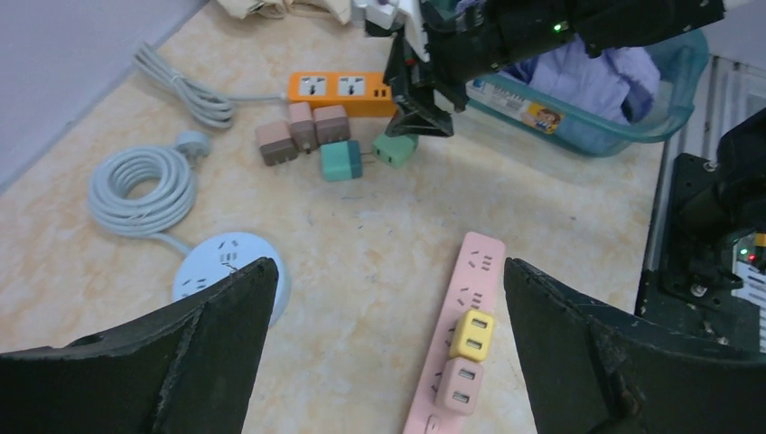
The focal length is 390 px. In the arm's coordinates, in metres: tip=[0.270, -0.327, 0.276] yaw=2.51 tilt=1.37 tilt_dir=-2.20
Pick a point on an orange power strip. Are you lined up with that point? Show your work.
Orange power strip: at (355, 90)
Where the gripper would land, going straight down: (396, 367)
Error right in the image ≈ -0.050 m
Error up in the image ≈ 0.324 m
Image right, in the arm's axes = (cos(yaw), sin(yaw)) = (cos(2.51), sin(2.51)) = (-0.807, 0.590)
Image up, in the arm's axes = (-sin(yaw), cos(yaw)) = (-0.590, -0.807)
Move = error right × image right + error up × image up = -0.050 × (-0.807, 0.590) + 0.324 × (-0.590, -0.807) = (-0.151, -0.291) m
Goal = tip + move = (0.270, -0.327) + (-0.151, -0.291) = (0.119, -0.618) m
Distance to move = √((-0.151)² + (-0.291)²) = 0.328 m
Lined up (within 0.02 m)? 0.328 ≥ 0.02, so no
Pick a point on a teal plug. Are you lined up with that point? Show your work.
Teal plug: at (341, 153)
Where the gripper would land, going straight down: (396, 367)
Error right in the image ≈ -0.062 m
Error up in the image ≈ 0.231 m
Image right, in the arm's axes = (cos(yaw), sin(yaw)) = (cos(2.51), sin(2.51)) = (-0.807, 0.590)
Image up, in the arm's axes = (-sin(yaw), cos(yaw)) = (-0.590, -0.807)
Move = error right × image right + error up × image up = -0.062 × (-0.807, 0.590) + 0.231 × (-0.590, -0.807) = (-0.086, -0.223) m
Goal = tip + move = (0.270, -0.327) + (-0.086, -0.223) = (0.184, -0.550) m
Distance to move = √((-0.086)² + (-0.223)²) = 0.239 m
Lined up (within 0.02 m)? 0.239 ≥ 0.02, so no
